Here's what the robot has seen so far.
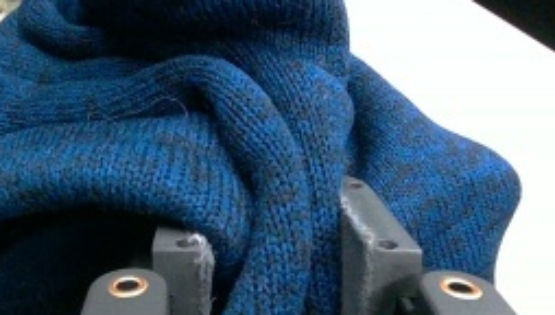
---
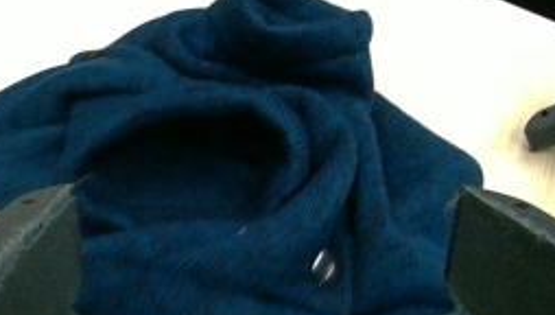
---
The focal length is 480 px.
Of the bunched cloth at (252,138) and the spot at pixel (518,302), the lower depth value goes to the spot at pixel (518,302).
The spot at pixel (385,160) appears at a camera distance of twenty centimetres.
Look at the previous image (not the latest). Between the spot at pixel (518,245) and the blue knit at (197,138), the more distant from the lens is the spot at pixel (518,245).
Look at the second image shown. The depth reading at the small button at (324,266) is fifteen centimetres.
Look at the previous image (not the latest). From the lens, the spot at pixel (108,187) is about seven centimetres away.
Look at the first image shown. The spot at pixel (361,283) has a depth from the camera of eight centimetres.
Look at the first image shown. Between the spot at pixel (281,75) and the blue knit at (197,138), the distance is two centimetres.
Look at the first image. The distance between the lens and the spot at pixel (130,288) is seven centimetres.
